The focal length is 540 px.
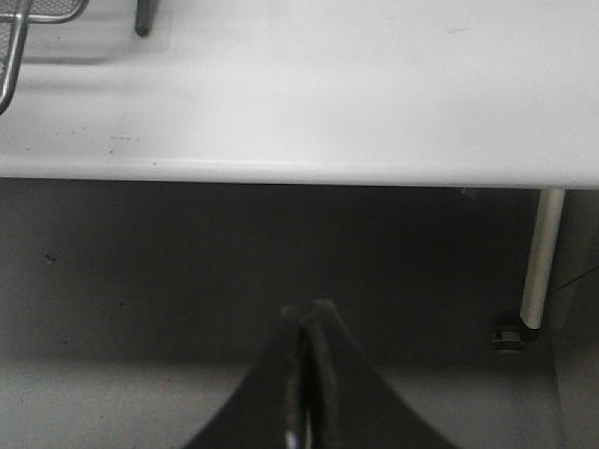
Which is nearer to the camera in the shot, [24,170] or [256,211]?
[24,170]

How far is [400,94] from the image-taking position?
1.299 ft

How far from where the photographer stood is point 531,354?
107.9 centimetres

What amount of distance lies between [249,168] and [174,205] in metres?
0.843

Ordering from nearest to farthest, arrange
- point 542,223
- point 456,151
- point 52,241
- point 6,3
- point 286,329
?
point 286,329 < point 456,151 < point 6,3 < point 542,223 < point 52,241

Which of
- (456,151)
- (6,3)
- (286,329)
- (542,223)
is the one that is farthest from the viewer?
(542,223)

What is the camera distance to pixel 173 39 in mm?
414

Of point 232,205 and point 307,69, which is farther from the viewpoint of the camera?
point 232,205

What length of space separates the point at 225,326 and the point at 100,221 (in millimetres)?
358

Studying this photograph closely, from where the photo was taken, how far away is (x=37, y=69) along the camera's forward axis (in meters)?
0.405

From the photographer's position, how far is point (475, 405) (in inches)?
41.33

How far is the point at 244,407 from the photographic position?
3.00 inches

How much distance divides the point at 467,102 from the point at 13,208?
109.7 centimetres

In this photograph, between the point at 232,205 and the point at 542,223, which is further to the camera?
the point at 232,205

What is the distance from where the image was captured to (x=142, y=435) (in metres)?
1.041

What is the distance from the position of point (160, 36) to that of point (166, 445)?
0.842 meters

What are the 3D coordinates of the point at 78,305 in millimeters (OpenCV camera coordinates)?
(-452, 165, 1127)

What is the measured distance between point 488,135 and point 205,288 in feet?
2.759

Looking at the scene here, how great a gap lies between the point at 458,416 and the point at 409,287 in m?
0.256

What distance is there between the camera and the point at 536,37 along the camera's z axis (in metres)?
0.412

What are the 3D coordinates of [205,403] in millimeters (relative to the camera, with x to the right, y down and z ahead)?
(-180, 341, 1059)

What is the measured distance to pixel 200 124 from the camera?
389 mm

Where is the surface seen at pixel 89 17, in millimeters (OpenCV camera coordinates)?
(-164, -163, 421)
